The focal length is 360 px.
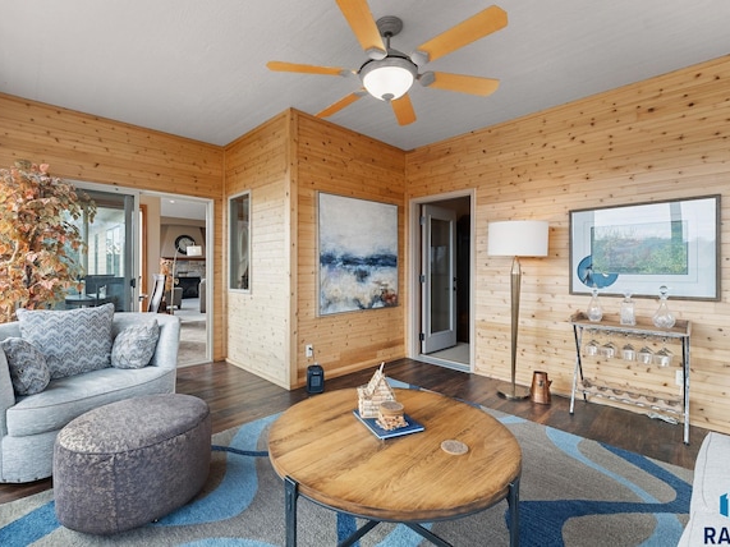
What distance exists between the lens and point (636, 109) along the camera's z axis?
3.26 meters

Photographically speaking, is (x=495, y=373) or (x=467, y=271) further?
(x=467, y=271)

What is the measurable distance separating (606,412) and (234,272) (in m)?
4.26

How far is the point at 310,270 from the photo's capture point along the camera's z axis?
155 inches

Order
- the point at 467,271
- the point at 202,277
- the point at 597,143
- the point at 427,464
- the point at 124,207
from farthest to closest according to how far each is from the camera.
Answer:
the point at 202,277, the point at 467,271, the point at 124,207, the point at 597,143, the point at 427,464

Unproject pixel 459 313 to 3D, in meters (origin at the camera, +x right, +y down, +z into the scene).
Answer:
(1.60, 0.69, 6.24)

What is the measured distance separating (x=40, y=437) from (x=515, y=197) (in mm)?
4376

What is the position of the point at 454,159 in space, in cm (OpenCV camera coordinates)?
(110, -141, 452)

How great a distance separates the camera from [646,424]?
117 inches

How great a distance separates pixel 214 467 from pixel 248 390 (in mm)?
1441

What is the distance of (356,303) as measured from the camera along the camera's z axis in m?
4.39

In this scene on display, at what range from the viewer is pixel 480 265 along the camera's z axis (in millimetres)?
4293

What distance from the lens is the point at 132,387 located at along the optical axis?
235cm

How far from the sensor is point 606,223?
134 inches

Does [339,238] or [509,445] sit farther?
[339,238]

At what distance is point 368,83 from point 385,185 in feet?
8.58

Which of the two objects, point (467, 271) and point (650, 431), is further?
point (467, 271)

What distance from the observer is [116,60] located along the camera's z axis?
280 cm

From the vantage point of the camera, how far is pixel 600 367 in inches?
136

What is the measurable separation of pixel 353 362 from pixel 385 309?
0.82 metres

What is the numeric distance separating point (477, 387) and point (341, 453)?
8.91 feet

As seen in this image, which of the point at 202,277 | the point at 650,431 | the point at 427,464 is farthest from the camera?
the point at 202,277

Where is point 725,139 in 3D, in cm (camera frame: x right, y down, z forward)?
(275, -102, 288)
